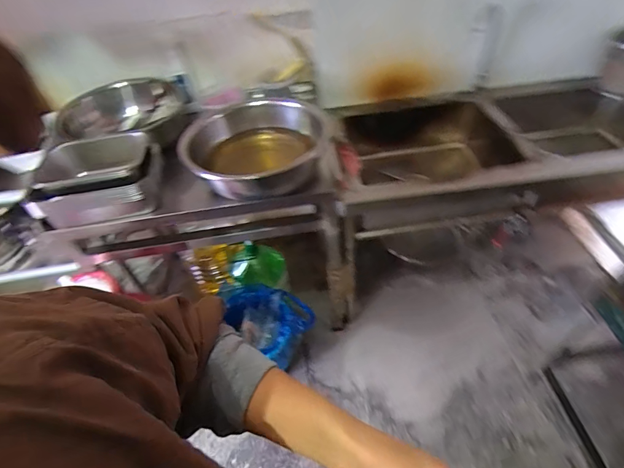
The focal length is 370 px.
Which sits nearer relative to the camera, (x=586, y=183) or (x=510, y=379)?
(x=586, y=183)

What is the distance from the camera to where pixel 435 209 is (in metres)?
1.103

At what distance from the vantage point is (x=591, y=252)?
156.6cm

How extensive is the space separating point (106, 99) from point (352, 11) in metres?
0.850

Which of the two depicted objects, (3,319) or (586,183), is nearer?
(3,319)

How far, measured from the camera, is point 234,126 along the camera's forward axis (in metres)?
1.094

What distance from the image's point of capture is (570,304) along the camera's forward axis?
1.452 meters

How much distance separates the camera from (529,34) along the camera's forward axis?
1231 millimetres

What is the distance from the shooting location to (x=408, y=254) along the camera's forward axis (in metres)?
1.608

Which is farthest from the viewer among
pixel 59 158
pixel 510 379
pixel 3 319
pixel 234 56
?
pixel 510 379

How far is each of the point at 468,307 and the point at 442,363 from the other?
9.92 inches

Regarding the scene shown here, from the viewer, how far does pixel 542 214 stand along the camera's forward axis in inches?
46.15

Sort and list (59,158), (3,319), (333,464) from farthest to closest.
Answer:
(59,158)
(333,464)
(3,319)

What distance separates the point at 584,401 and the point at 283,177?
145.5 centimetres

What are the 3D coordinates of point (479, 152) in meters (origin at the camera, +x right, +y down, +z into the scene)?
(0.684, -0.335, 1.495)

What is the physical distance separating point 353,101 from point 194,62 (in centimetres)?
60.2

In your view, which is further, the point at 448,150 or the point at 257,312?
the point at 448,150

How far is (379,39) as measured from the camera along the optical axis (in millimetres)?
1273

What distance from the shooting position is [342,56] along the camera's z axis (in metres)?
1.255

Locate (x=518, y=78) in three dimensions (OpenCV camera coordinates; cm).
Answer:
(74.1, -56.0, 131.5)

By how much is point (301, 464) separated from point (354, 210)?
86.6cm

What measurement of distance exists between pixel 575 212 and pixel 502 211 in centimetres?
70.0

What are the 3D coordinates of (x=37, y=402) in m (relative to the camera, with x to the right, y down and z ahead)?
(-0.119, 0.073, 0.158)
